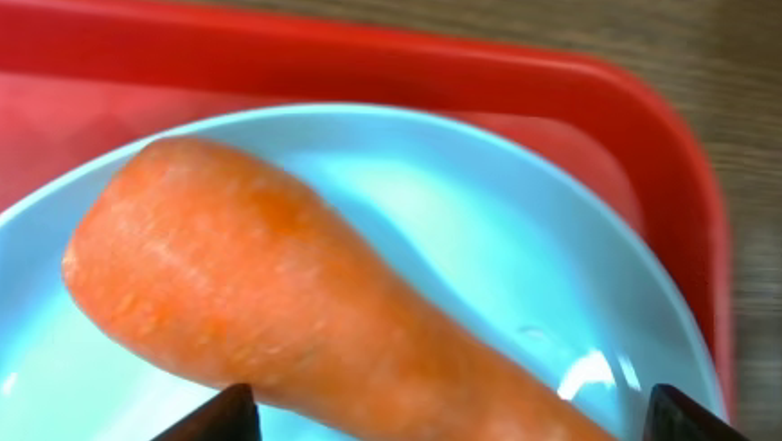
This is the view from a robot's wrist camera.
Operator: Hooking the red serving tray at (38,72) and towing it rightward across the picture would take it which way, toward the centre or away from the centre?
Robot: Toward the centre.
Operator: If you guide a person facing the camera toward the carrot at (223,272) by clock directions, with 12 straight ahead, is it closer to 3 o'clock or 9 o'clock?
Robot: 3 o'clock.
Operator: If the red serving tray at (38,72) were nudged away from the picture's centre line, which way would it travel, left or right?
Robot: Left.
